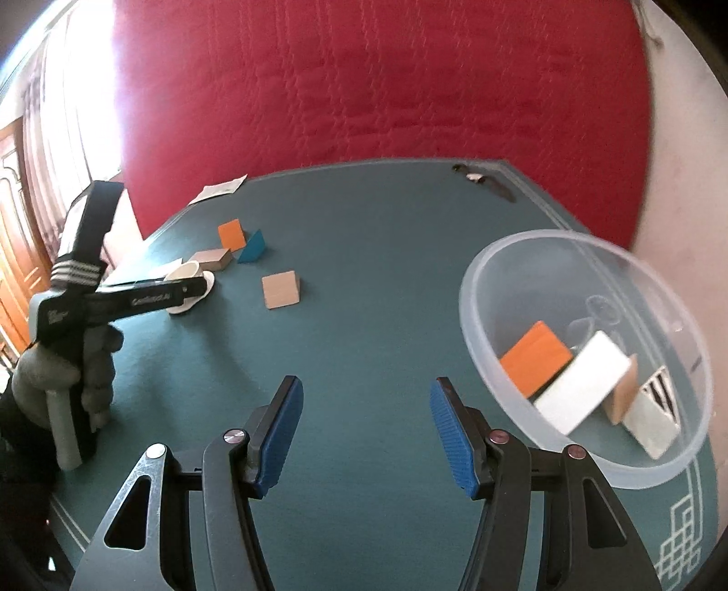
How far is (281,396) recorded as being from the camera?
0.094 metres

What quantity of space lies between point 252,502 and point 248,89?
78.2 cm

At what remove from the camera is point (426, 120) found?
51.6cm

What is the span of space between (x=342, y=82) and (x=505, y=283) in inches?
23.03

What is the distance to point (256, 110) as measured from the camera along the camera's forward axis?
0.531 m

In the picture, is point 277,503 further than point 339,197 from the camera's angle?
No

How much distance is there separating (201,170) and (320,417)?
0.798 m

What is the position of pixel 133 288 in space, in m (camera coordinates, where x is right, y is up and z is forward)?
(-0.157, 0.013, 0.142)

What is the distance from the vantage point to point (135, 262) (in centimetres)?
37.7

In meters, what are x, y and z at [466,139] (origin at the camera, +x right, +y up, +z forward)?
(0.232, 0.384, 0.526)

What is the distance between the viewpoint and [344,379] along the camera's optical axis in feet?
0.558

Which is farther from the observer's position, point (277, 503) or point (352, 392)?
point (352, 392)

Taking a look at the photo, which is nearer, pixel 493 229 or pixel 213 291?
pixel 213 291

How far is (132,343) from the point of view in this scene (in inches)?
8.50

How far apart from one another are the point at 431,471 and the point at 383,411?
0.044 metres

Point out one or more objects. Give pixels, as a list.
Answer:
- clear plastic bowl (473, 291)

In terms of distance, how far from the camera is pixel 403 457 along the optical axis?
128mm

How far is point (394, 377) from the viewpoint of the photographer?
167mm
